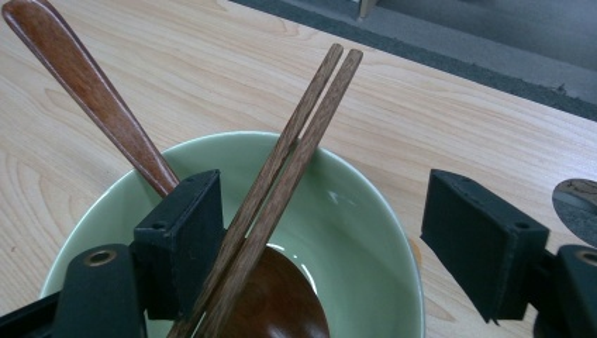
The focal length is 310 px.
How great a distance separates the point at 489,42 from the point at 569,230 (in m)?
1.375

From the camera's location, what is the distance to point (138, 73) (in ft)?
0.837

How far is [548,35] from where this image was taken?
4.234ft

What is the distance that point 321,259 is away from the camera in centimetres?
14.9

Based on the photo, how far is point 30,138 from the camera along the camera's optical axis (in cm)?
21.6

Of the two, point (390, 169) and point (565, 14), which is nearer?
point (390, 169)

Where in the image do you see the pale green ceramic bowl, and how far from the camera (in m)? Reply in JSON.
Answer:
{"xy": [366, 227], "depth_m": 0.122}

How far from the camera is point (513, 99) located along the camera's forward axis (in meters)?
0.242

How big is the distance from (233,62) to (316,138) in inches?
6.90

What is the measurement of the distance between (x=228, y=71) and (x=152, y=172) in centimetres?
16.4

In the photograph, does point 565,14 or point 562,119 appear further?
point 565,14

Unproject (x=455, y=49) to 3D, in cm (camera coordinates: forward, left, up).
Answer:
(123.7, -64.3, 48.4)

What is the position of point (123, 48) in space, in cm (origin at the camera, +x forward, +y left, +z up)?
(27.4, 15.7, 10.9)

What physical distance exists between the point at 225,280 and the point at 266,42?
248 millimetres

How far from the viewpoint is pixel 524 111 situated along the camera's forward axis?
0.234 metres

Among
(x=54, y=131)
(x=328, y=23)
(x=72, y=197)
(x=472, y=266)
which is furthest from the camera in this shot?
(x=328, y=23)

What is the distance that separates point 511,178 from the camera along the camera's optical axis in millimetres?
201

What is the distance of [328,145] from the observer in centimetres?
21.4
